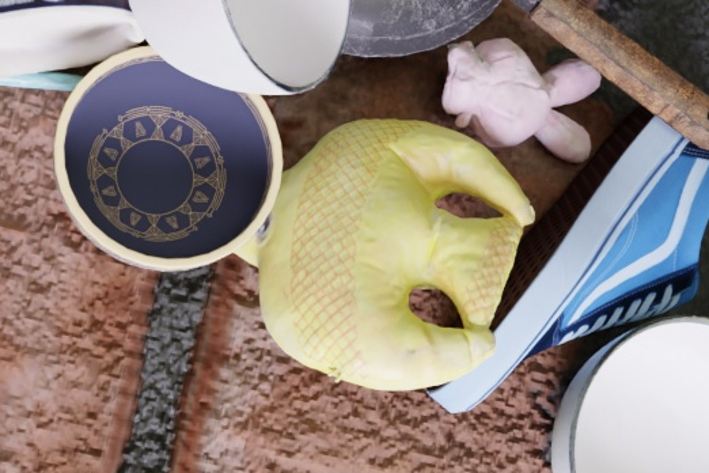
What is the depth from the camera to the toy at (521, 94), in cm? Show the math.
Edge pixels: (447, 54), (600, 86)
Real size across the view: about 9.1 cm
Size in the image = sqrt((600 - 447)^2 + (86 - 54)^2) = 156 px
Focal length: about 1250 px
Distance from the camera = focal length * real size / size in the image = 1250 * 9.1 / 156 = 72.9 cm
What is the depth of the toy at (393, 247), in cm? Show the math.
Edge pixels: (239, 254), (516, 254)
Real size across the view: about 14.6 cm
Size in the image = 516 - 239 = 277 px
Distance from the camera = focal length * real size / size in the image = 1250 * 14.6 / 277 = 65.9 cm
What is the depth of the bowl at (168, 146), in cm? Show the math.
Edge pixels: (54, 159), (283, 159)
Real size across the view: about 11.8 cm
Size in the image = 283 - 54 = 229 px
Distance from the camera = focal length * real size / size in the image = 1250 * 11.8 / 229 = 64.4 cm
